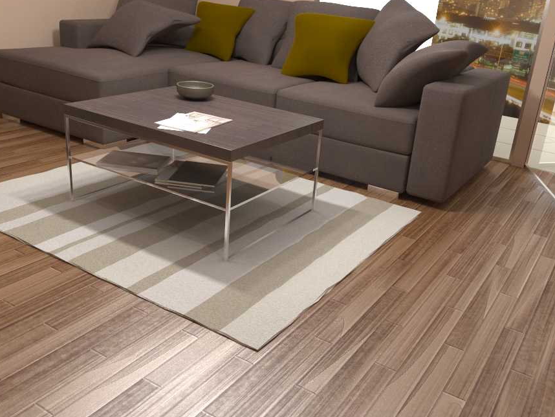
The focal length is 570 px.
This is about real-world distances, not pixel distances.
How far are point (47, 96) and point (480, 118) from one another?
10.2 feet

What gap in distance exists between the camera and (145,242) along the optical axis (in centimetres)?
286

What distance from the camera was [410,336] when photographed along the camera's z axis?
229 cm

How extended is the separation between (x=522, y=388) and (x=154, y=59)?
3.61m

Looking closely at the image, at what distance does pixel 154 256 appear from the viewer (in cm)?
274

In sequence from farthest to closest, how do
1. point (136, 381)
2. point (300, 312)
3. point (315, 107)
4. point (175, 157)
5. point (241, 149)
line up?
point (315, 107) > point (175, 157) > point (241, 149) > point (300, 312) > point (136, 381)

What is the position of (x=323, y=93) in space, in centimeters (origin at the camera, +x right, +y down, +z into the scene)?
(31, -78, 389)

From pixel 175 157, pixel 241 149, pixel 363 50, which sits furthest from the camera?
pixel 363 50

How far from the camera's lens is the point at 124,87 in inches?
162

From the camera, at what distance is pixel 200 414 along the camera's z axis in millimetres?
1812

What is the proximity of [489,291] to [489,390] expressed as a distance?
75 centimetres

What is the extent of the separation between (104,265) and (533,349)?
1.86 m

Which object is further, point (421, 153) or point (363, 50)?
point (363, 50)

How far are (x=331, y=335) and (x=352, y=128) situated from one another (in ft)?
5.88

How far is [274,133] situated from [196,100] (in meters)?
0.76

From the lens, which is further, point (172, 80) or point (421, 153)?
point (172, 80)

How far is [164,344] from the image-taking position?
2128 mm

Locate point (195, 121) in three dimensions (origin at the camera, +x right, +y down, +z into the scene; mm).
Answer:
(-416, -440, 2907)

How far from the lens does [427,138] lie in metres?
3.46

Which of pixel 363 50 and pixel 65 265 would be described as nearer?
pixel 65 265

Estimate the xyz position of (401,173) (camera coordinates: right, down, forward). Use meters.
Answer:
(0.79, -0.22, 3.62)

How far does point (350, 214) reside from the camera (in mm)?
3390

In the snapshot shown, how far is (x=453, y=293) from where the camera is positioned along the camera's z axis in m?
2.63
